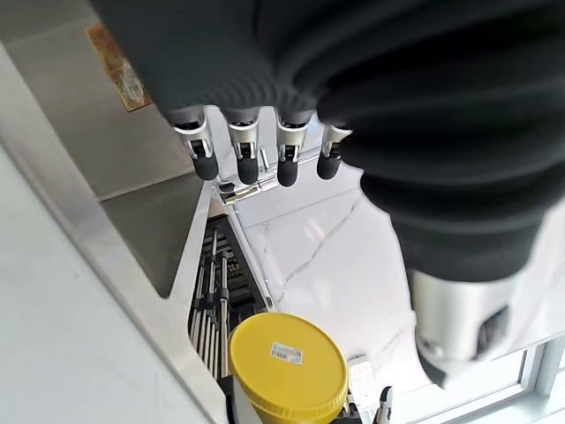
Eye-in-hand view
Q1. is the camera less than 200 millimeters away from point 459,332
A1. yes

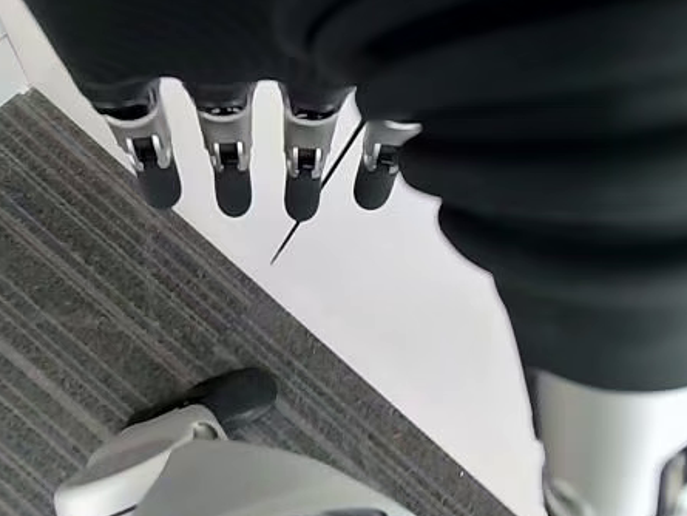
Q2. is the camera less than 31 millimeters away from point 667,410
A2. no

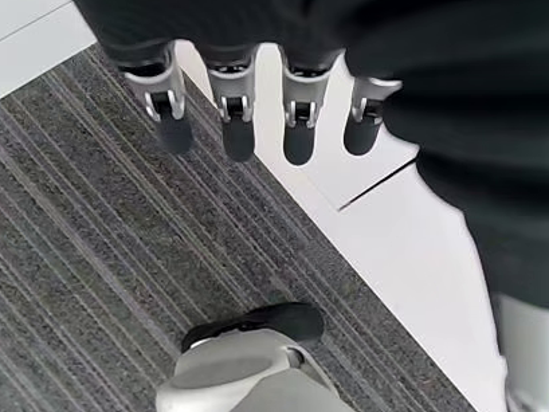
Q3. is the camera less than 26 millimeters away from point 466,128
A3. no

